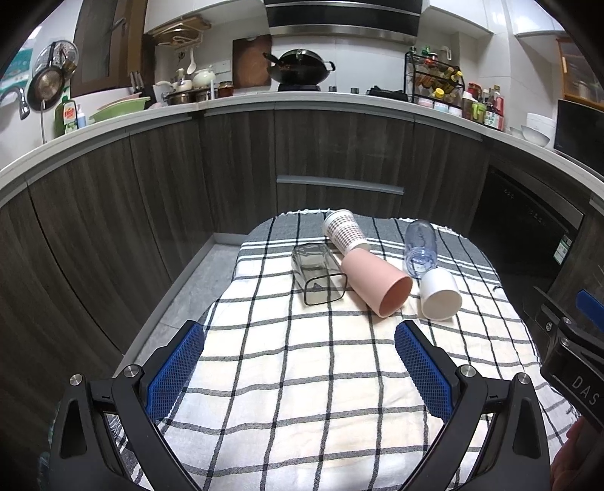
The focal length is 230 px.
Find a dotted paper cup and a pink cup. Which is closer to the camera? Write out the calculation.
Dotted paper cup: pixel (340, 226), depth ~ 43.9 cm
Pink cup: pixel (384, 287), depth ~ 29.4 cm
Depths: 29.4 < 43.9
Closer to the camera: pink cup
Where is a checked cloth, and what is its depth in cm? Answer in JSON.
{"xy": [296, 396], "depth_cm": 23.2}
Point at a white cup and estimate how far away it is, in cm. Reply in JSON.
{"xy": [439, 292], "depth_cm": 28.9}
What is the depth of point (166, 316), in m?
0.890
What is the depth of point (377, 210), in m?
1.035
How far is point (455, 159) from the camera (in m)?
0.802
